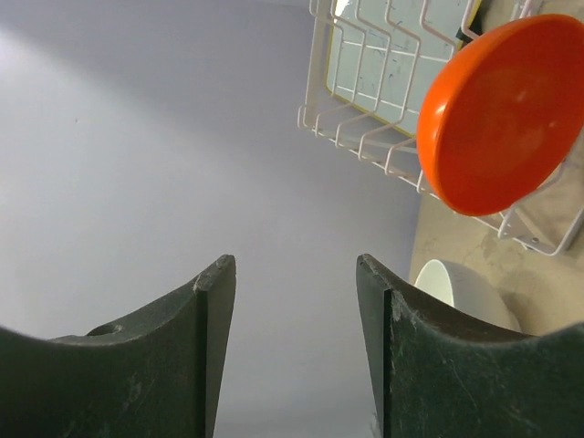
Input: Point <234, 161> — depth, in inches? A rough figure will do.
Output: 28 inches.
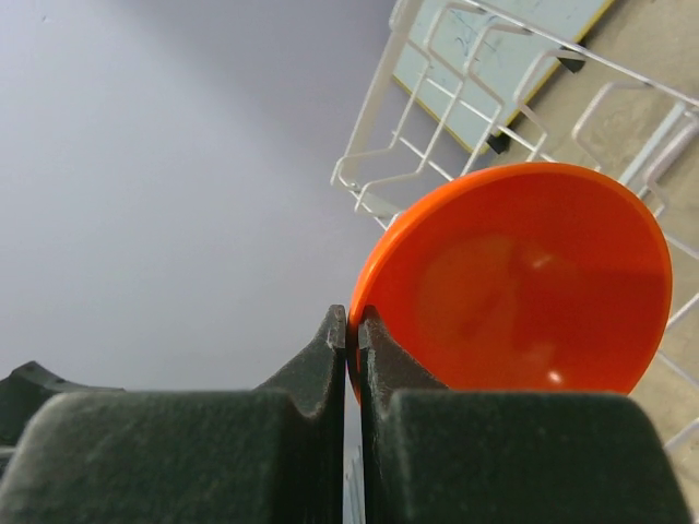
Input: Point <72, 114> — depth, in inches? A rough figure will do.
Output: 25 inches.
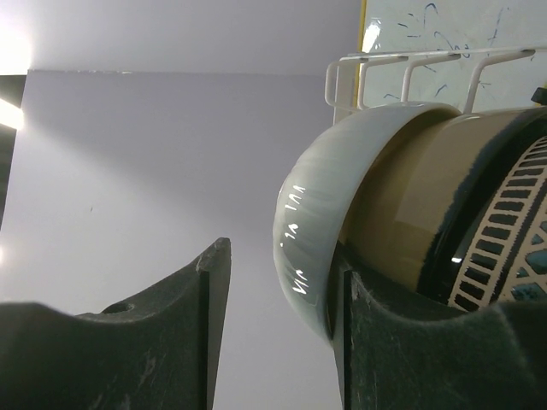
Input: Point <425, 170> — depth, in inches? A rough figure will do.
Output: 4 inches.
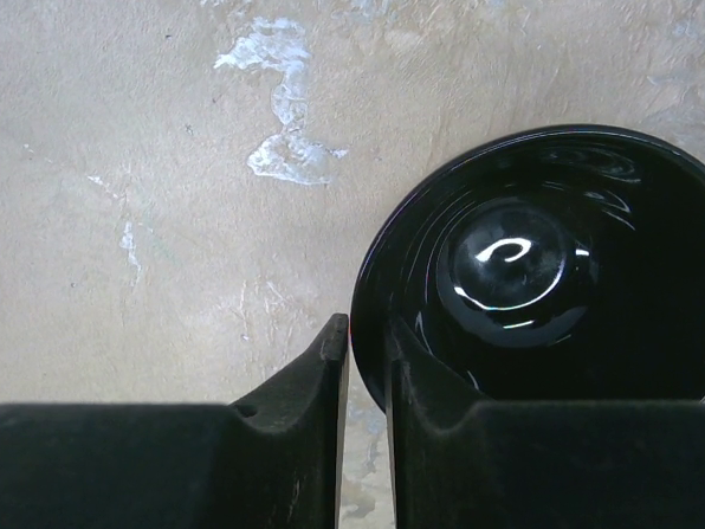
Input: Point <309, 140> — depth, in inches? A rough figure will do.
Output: 7 inches.
